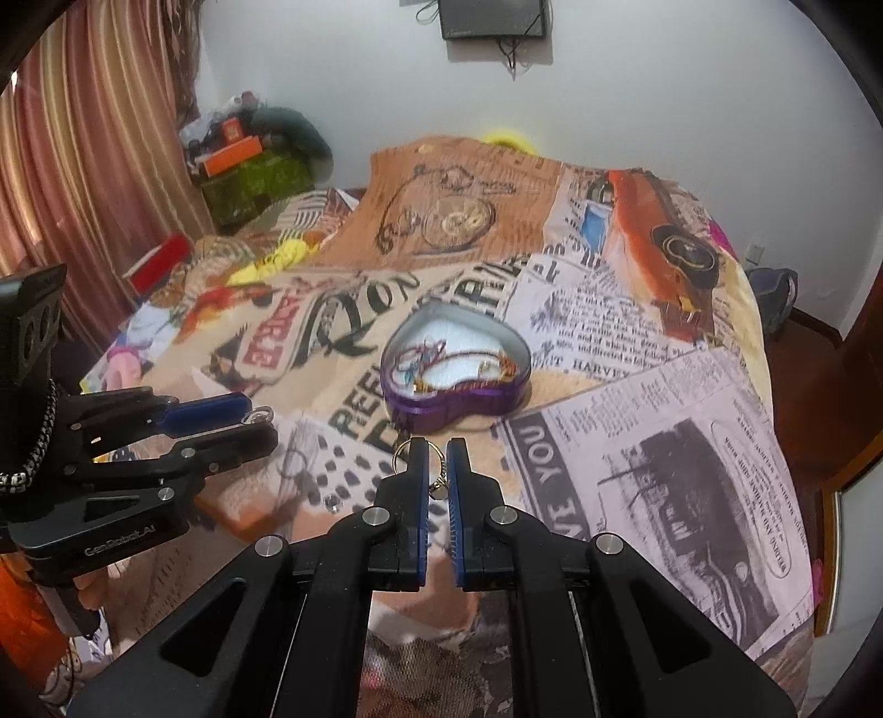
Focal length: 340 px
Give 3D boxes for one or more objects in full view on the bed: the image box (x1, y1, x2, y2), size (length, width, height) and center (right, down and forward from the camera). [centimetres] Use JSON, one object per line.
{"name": "purple heart-shaped tin", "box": [381, 300, 531, 435], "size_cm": [9.7, 9.4, 3.5], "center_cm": [0.7, 0.1, 24.3]}

